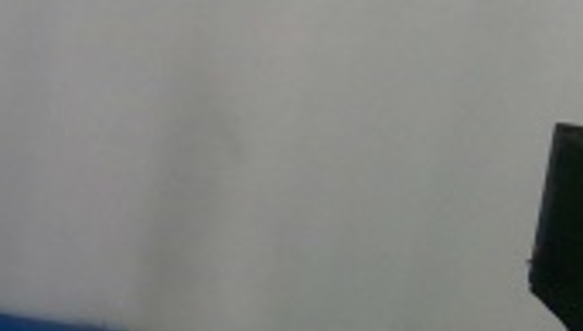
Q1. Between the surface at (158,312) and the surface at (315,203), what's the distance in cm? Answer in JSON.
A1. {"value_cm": 6.0}

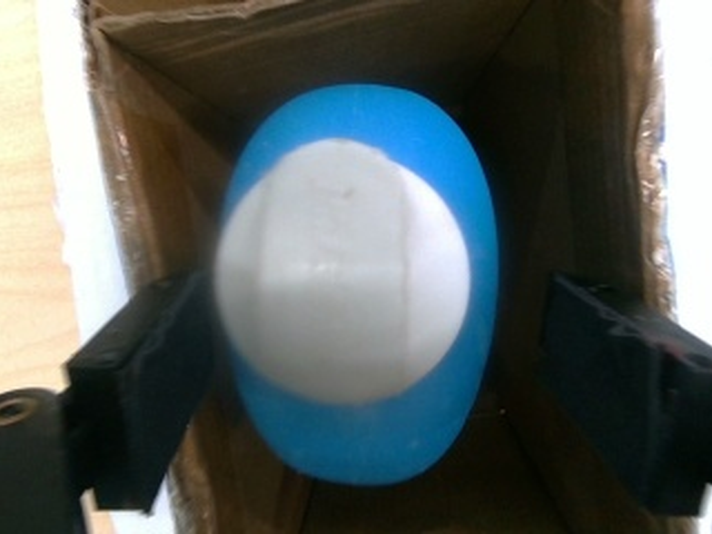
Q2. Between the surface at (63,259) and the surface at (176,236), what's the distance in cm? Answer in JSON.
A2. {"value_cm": 22.4}

